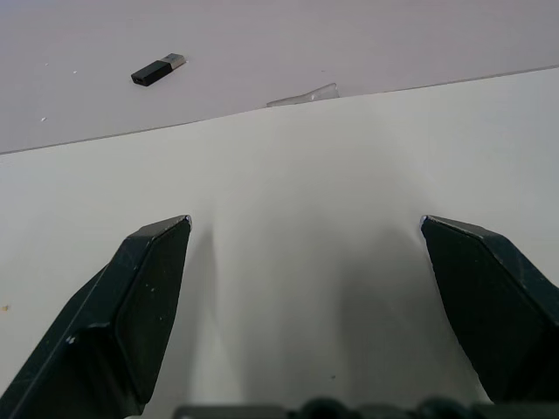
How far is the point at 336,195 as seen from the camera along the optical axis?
12.2cm

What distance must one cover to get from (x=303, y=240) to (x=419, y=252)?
0.036 meters

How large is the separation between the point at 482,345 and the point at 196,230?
0.087m

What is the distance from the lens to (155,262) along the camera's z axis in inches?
2.81

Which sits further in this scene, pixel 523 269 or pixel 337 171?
pixel 337 171

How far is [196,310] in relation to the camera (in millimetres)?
100

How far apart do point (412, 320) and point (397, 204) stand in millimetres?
41

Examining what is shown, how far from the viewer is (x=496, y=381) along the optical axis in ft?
0.223

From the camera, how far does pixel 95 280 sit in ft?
0.216

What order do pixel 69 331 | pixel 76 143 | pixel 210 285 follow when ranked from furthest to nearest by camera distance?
pixel 76 143, pixel 210 285, pixel 69 331

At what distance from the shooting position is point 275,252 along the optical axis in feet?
0.361

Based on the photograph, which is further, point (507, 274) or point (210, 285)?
point (210, 285)

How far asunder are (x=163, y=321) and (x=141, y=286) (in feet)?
0.051

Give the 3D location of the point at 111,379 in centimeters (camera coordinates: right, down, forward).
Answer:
(-3.0, 3.0, 6.1)

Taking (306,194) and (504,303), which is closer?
(504,303)

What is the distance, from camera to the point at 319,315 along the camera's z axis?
0.096m

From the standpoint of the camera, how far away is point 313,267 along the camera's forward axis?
0.106 m

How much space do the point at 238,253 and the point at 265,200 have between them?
0.023 m

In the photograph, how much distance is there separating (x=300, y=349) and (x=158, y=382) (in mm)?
38

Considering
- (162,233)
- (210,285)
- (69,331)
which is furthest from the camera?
(210,285)

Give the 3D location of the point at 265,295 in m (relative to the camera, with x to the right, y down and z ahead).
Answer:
(-0.004, 0.025, 0.101)

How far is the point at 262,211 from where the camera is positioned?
0.120 meters

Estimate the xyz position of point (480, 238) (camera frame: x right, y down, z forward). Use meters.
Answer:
(0.044, 0.006, 0.074)
